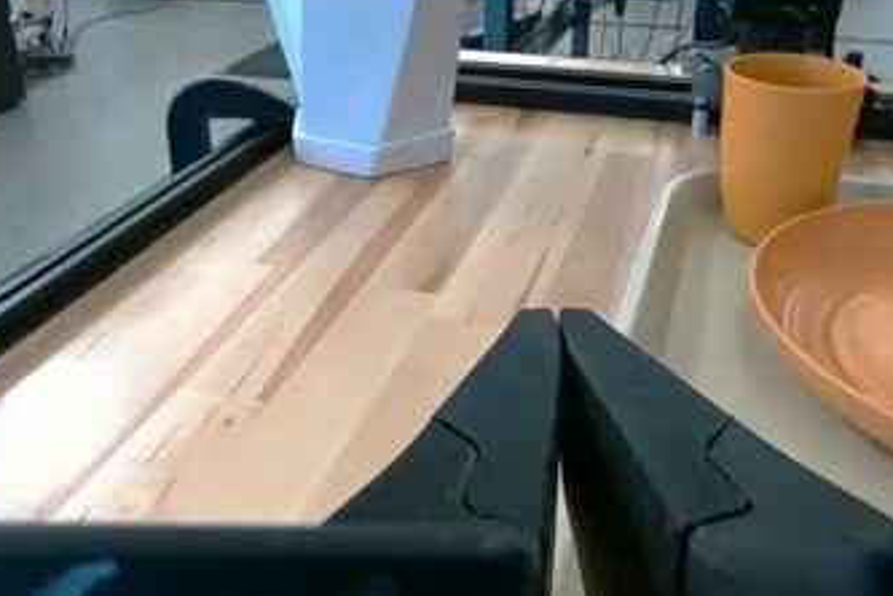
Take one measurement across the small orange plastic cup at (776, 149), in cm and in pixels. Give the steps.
True size ≈ 6.9 cm
Edge pixels: (722, 149), (848, 149)
Size in pixels = 848 - 722 = 126 px
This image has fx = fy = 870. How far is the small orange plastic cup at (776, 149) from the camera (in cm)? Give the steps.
Depth = focal length · true size / size in pixels = 870 · 6.9 / 126 = 47.6 cm
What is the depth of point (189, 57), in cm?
435.0
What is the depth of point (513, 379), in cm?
8.3
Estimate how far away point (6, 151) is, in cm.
320.3
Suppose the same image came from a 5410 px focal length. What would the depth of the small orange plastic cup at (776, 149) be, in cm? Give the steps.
Depth = focal length · true size / size in pixels = 5410 · 6.9 / 126 = 296.3 cm
